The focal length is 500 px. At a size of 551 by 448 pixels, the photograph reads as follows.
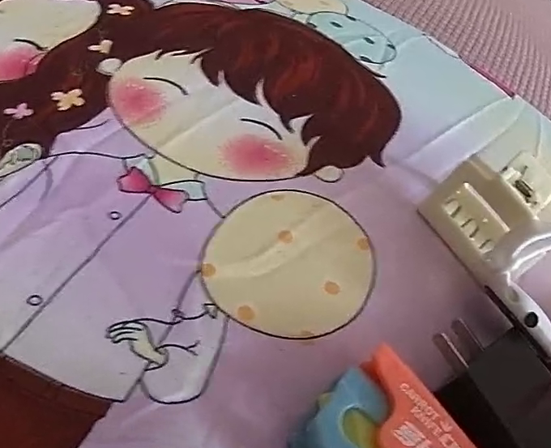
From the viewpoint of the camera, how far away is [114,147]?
0.19 metres

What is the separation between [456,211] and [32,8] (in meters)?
0.23

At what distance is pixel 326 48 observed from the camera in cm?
27.3

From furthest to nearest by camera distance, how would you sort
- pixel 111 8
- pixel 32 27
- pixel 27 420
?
pixel 111 8 > pixel 32 27 > pixel 27 420

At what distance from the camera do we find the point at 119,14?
0.783 feet

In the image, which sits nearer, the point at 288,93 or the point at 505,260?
the point at 505,260

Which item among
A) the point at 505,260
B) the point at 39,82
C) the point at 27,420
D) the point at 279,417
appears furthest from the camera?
the point at 39,82

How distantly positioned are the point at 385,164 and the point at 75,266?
0.461ft

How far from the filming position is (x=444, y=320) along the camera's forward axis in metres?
0.18

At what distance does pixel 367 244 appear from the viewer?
0.633ft

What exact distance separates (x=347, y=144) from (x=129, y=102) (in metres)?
0.10

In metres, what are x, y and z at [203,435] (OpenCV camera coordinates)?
(-0.020, 0.059, 0.130)

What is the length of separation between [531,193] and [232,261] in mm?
122

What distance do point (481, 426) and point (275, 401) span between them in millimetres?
69

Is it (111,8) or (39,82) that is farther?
(111,8)

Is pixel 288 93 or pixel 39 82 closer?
pixel 39 82

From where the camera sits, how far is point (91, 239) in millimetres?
159

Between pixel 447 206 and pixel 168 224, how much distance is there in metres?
0.11

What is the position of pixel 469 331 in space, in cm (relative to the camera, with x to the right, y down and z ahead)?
(7.3, 3.7, 17.3)

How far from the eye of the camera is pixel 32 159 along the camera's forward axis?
0.566 ft

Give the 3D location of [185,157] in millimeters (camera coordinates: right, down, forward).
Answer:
(-35, -27, 192)

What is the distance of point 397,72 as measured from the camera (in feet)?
0.93

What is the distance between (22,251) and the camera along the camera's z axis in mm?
148
